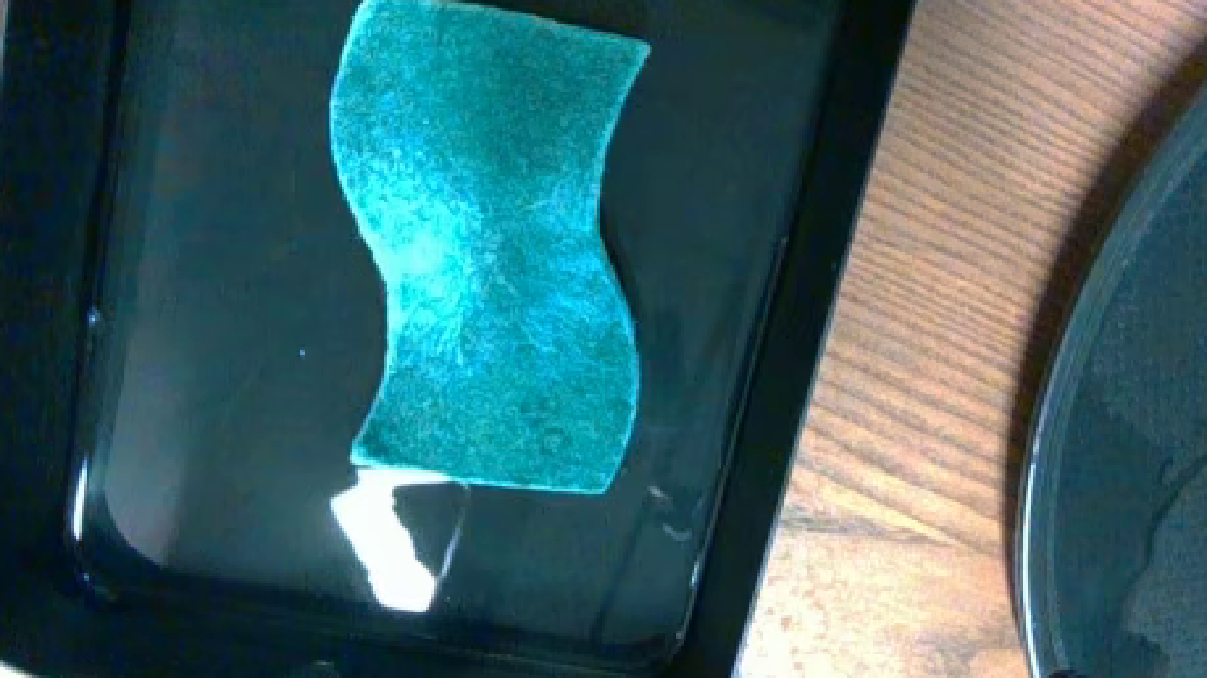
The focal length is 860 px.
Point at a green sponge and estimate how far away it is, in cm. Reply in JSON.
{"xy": [482, 93], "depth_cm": 19.9}
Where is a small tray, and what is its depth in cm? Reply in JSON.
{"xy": [177, 335], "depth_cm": 22.2}
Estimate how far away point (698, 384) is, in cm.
24.7
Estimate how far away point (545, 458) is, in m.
0.216
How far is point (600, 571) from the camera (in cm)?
25.4
